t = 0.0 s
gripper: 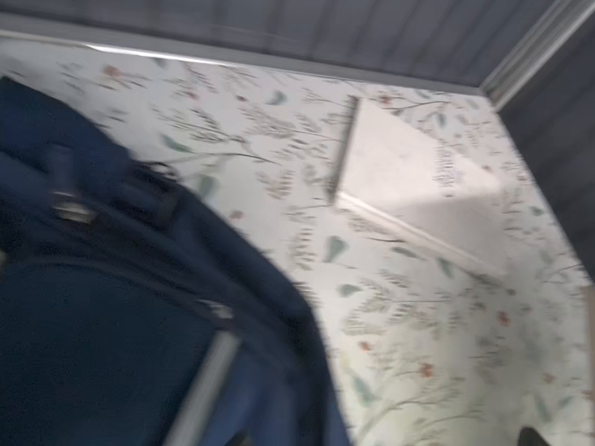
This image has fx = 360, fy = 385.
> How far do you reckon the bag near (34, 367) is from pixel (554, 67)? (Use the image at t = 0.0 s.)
69.6 cm
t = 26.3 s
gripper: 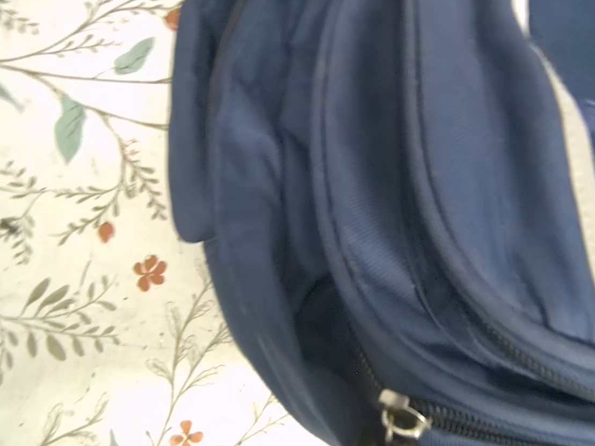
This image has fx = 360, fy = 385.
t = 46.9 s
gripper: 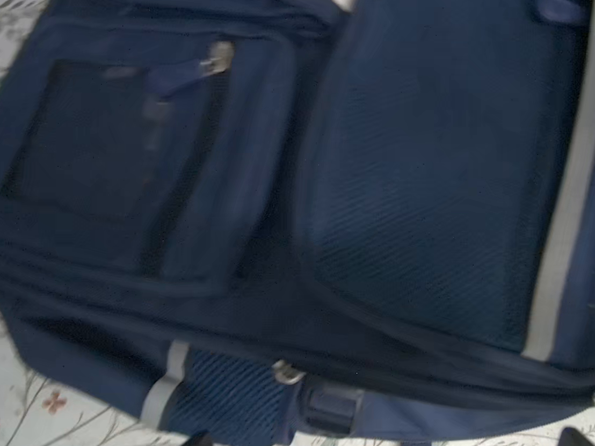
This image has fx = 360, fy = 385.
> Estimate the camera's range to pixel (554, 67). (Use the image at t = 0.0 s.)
52.2 cm
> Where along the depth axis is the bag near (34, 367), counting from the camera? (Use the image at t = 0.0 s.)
19.8 cm
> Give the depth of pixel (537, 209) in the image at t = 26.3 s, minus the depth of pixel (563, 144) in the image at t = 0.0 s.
-44.1 cm
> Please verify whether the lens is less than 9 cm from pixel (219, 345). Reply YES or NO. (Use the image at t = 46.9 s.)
NO
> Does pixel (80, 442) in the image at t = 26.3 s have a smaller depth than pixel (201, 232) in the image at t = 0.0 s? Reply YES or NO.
YES
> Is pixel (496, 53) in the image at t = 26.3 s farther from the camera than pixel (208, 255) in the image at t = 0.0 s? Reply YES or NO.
NO
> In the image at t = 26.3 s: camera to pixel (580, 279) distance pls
6.8 cm
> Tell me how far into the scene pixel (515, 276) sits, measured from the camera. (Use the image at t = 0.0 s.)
39.6 cm
